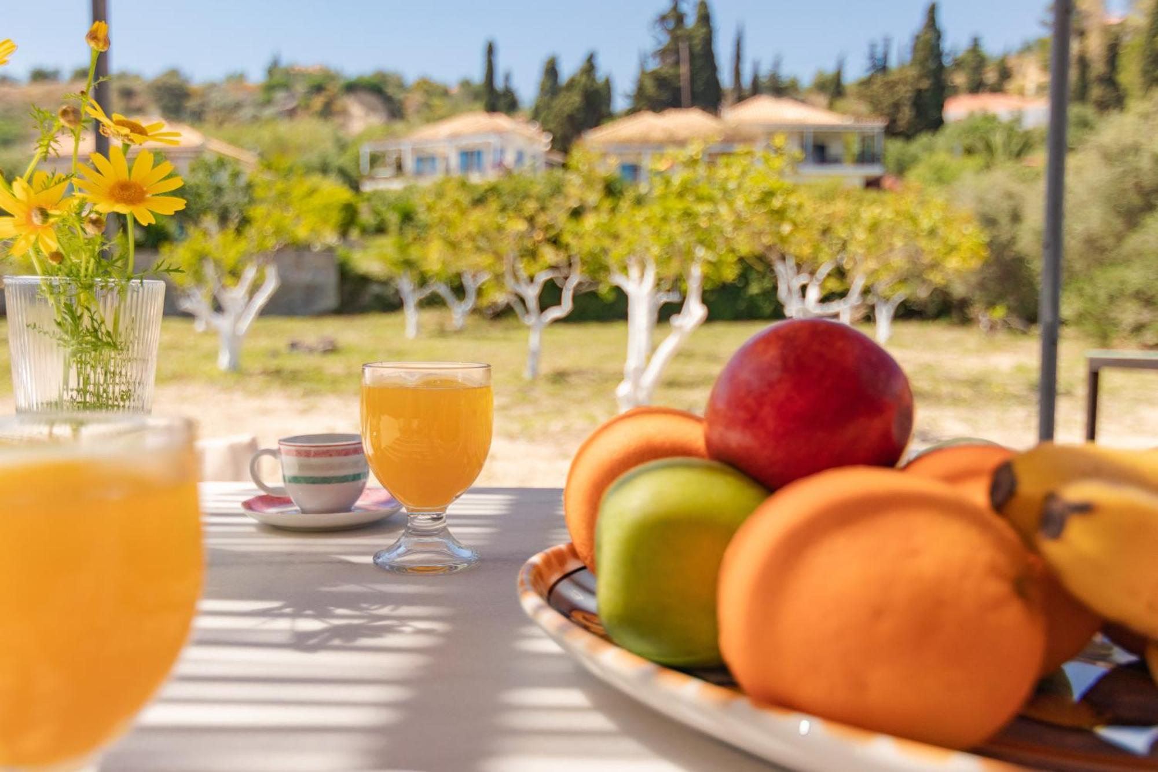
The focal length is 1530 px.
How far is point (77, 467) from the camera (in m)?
0.580
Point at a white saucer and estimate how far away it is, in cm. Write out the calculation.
Position in the image: (321, 520)
Edges: (245, 513), (400, 508)
Span in pixels = √((400 − 245)² + (513 − 508)²) = 155 px
Actual span ≈ 10.5 cm
Distance from the camera = focal length × actual span / span in pixels = 1530 × 10.5 / 155 = 103.6 cm
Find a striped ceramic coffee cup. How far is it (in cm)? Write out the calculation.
Position in the image: (317, 471)
Edges: (249, 467), (368, 473)
Span in pixels = √((368 − 249)² + (473 − 467)²) = 119 px
Actual span ≈ 8.0 cm
Distance from the camera = focal length × actual span / span in pixels = 1530 × 8.0 / 119 = 102.9 cm
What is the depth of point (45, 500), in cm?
58.0
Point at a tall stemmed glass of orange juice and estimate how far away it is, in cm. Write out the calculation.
Position in the image: (426, 452)
Edges: (426, 362), (426, 573)
Span in pixels = 573 − 362 = 211 px
Actual span ≈ 12.8 cm
Distance from the camera = focal length × actual span / span in pixels = 1530 × 12.8 / 211 = 92.8 cm
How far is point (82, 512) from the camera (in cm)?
58.4
